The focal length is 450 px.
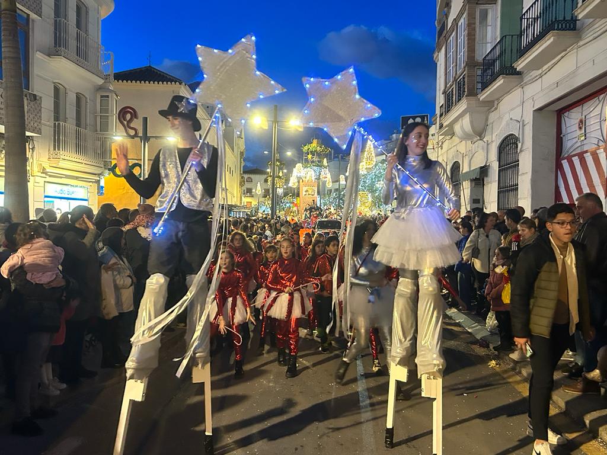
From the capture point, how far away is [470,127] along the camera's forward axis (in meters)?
15.2

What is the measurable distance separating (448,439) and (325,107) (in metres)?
2.85

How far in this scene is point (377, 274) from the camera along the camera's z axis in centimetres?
492

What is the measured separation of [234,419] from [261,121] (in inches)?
198

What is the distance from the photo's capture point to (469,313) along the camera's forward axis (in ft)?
28.5

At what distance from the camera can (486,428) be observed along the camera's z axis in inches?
149

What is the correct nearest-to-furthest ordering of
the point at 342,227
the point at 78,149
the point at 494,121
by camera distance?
the point at 342,227, the point at 494,121, the point at 78,149

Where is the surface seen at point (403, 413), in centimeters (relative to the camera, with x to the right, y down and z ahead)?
(91, 169, 411)

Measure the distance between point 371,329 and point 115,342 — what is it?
122 inches

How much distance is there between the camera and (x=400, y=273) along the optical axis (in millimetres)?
3635

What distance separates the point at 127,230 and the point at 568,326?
524 cm

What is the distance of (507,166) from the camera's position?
13.2 meters

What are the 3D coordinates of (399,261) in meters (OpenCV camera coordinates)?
(0.73, 0.26, 3.47)

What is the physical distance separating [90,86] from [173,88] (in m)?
8.06

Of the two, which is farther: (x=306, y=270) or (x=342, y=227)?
(x=306, y=270)

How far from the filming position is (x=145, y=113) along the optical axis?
27109 millimetres

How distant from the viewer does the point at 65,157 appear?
16.3 meters

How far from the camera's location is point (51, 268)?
150 inches

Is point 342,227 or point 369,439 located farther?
point 342,227

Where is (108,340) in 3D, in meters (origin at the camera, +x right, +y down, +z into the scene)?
(-2.36, 1.37, 5.48)

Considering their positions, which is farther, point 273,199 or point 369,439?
point 273,199

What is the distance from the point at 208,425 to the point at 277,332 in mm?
2458

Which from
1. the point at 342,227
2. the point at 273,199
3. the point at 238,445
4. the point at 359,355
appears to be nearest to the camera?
the point at 238,445
